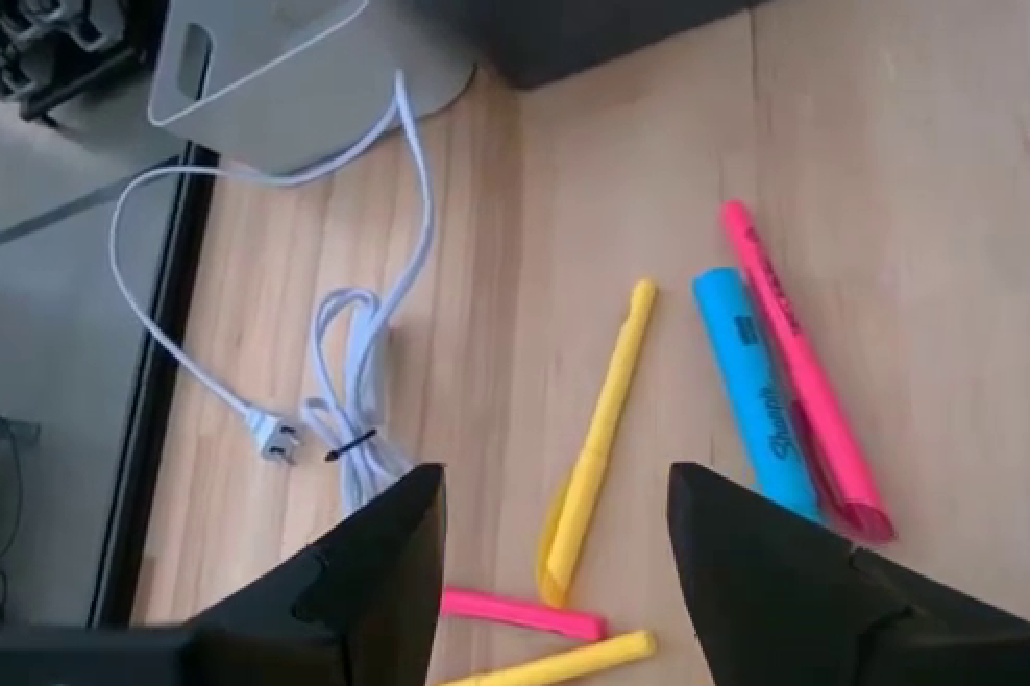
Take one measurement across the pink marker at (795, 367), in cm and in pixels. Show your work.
Physical size ≈ 13.4 cm
Opposite edges: (722, 209), (875, 541)
Apparent size = √((875 - 722)² + (541 - 209)²) = 366 px
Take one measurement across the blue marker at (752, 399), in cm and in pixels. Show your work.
Physical size ≈ 1.7 cm
Opposite edges: (733, 406), (780, 390)
Apparent size = √((780 - 733)² + (406 - 390)²) = 50 px
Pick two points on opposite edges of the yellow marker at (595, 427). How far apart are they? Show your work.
Physical size ≈ 13.5 cm
Opposite edges: (544, 601), (639, 281)
Apparent size = √((639 - 544)² + (601 - 281)²) = 334 px
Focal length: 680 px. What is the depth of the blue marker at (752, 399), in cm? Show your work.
Depth = focal length × physical size / apparent size = 680 × 1.7 / 50 = 23.1 cm
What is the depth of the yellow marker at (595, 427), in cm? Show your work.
Depth = focal length × physical size / apparent size = 680 × 13.5 / 334 = 27.5 cm
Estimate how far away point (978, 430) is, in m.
0.21
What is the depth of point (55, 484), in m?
2.21
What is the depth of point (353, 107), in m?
0.38
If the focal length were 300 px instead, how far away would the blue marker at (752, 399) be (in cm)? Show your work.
Depth = focal length × physical size / apparent size = 300 × 1.7 / 50 = 10.2 cm
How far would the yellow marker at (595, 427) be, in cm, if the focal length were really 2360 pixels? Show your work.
Depth = focal length × physical size / apparent size = 2360 × 13.5 / 334 = 95.4 cm
